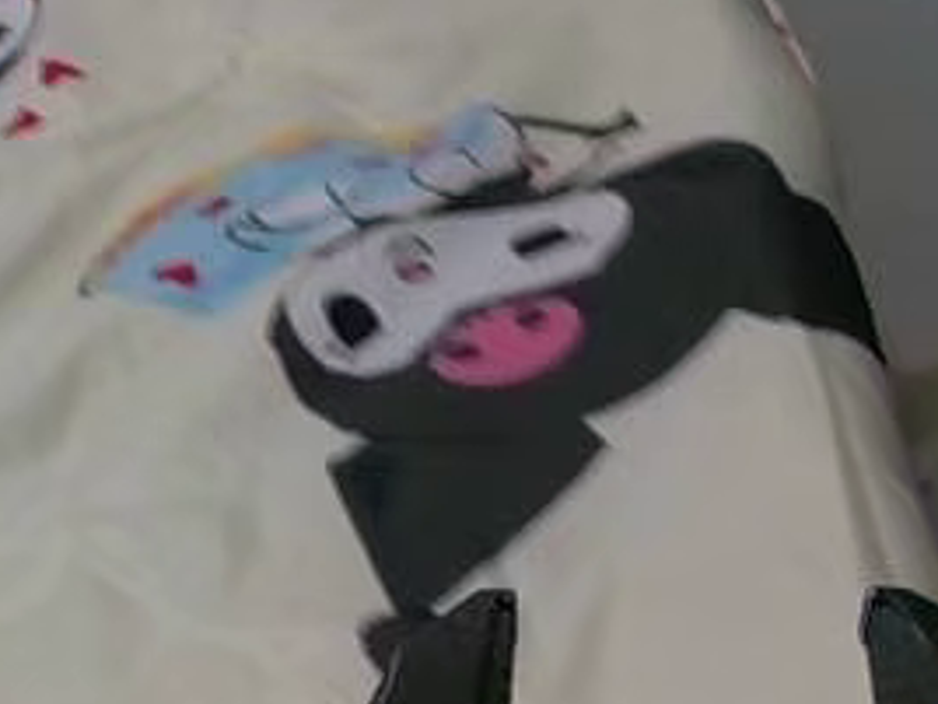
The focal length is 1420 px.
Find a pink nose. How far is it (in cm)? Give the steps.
Pixel: (505, 344)
Edges: (433, 366), (581, 324)
Span in pixels = √((581 - 433)² + (366 - 324)²) = 154 px
True span ≈ 4.2 cm
Distance from the camera = focal length × true span / span in pixels = 1420 × 4.2 / 154 = 38.7 cm
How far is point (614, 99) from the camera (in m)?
0.523
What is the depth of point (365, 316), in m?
0.421
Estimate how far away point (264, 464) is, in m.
0.368
